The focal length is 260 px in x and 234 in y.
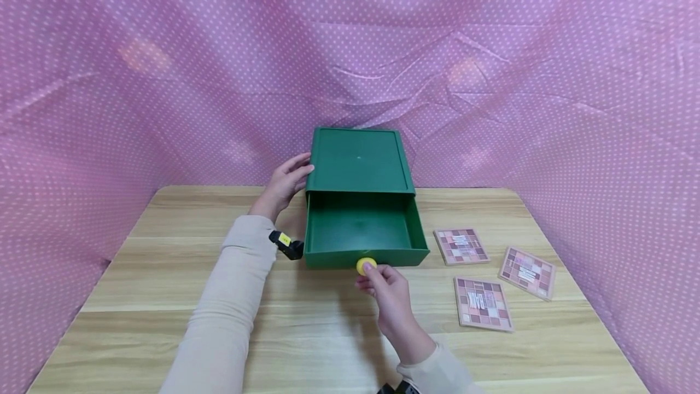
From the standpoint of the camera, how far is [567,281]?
0.58 meters

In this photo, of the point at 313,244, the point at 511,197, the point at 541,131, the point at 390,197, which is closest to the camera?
the point at 313,244

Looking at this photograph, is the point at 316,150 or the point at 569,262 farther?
the point at 569,262

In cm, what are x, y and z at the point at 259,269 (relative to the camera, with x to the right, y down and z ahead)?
(-12.5, 10.4, 34.3)

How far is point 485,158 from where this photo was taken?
27.62 inches

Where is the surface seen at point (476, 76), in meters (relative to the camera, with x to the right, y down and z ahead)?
(0.248, -0.272, 0.535)

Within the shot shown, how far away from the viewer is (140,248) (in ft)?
1.88

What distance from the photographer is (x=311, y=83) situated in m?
0.52

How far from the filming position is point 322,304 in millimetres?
518

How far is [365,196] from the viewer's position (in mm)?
491

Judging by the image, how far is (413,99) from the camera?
1.843 feet

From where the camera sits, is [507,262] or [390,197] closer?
[390,197]

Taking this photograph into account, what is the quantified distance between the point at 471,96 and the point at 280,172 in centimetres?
44.0

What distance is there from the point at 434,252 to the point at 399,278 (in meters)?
0.27

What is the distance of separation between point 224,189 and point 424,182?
56.0cm

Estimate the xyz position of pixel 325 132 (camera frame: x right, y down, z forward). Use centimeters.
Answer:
(-6.0, -14.8, 54.3)

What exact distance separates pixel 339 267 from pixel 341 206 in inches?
7.07

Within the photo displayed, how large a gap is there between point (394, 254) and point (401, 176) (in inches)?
6.23

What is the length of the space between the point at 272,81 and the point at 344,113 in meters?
0.16

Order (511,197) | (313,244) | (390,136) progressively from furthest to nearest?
(511,197)
(390,136)
(313,244)

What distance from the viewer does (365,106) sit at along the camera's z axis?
21.48 inches

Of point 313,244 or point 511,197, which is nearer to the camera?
point 313,244

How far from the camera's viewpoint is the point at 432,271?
58.6 cm
